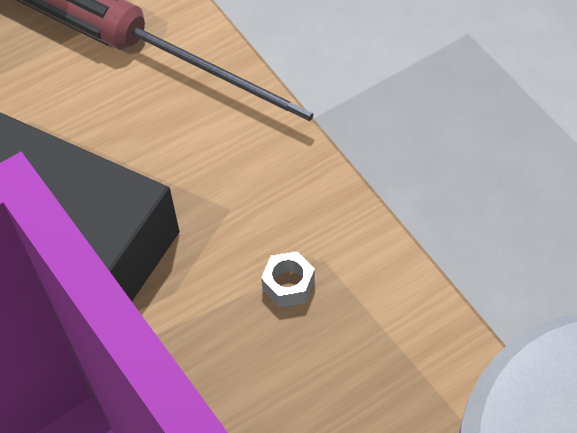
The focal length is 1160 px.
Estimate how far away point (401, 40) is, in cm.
148.7
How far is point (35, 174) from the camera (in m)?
0.288
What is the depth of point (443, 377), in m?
0.385
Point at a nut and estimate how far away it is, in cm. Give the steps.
Position in the image: (281, 267)
Edges: (261, 283), (314, 275)
Size in the image = sqrt((314 - 261)**2 + (283 - 275)**2) = 54 px
Physical size ~ 1.8 cm
Depth = focal length * physical size / size in the image = 1160 * 1.8 / 54 = 38.7 cm
